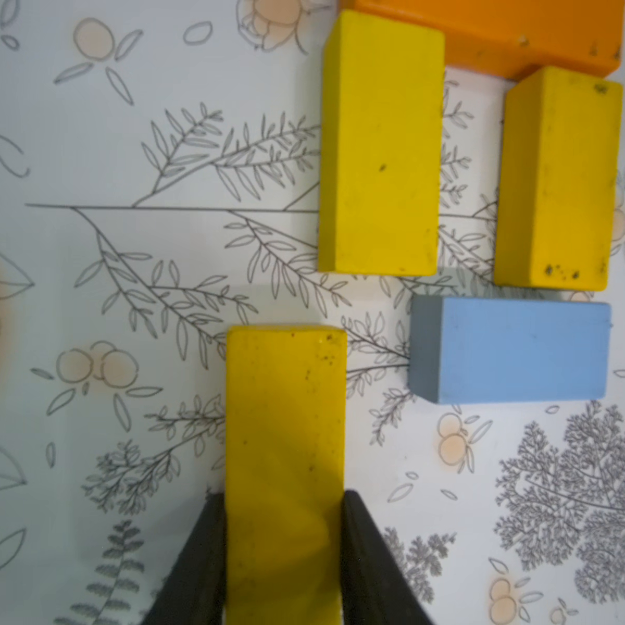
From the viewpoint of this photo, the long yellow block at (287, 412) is 0.084 m away.
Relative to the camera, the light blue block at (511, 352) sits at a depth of 0.101 m.
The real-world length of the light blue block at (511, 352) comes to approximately 0.062 m.
